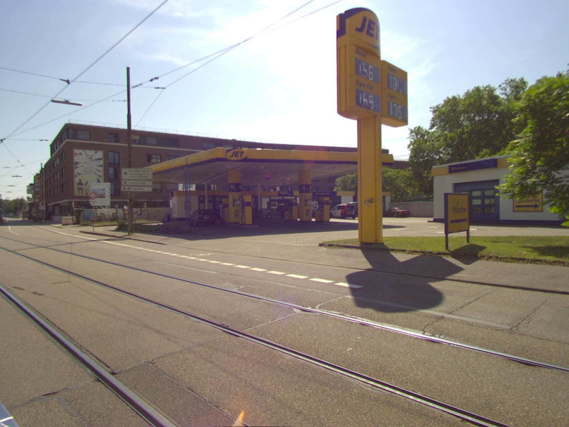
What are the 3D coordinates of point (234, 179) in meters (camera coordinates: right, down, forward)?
(-4.25, -2.83, 30.01)

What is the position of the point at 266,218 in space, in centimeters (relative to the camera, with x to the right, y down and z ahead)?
(-244, 60, 4592)

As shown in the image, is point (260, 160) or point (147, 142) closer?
point (260, 160)

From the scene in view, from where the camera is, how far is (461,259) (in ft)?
33.0

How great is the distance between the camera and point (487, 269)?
8599 mm

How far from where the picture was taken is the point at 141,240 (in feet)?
69.8

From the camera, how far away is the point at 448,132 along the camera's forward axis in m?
55.8

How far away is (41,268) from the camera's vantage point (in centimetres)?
972

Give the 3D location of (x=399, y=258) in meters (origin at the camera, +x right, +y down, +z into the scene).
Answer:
(3.35, 1.28, 10.71)

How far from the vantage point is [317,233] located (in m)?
22.4

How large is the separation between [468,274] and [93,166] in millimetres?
68904

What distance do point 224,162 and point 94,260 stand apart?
1331 centimetres

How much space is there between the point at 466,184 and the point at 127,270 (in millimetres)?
25888

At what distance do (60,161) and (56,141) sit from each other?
285 inches

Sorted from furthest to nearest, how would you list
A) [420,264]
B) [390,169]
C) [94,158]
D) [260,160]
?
1. [94,158]
2. [390,169]
3. [260,160]
4. [420,264]

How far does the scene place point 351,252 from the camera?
12.2m

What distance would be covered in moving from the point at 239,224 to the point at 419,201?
35.2 meters

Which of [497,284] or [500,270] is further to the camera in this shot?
[500,270]

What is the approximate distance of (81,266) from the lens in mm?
10144

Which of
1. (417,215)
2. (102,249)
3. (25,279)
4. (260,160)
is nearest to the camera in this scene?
(25,279)

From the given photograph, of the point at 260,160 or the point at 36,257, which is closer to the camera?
the point at 36,257

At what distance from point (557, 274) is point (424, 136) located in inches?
2279

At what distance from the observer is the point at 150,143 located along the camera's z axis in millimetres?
69984
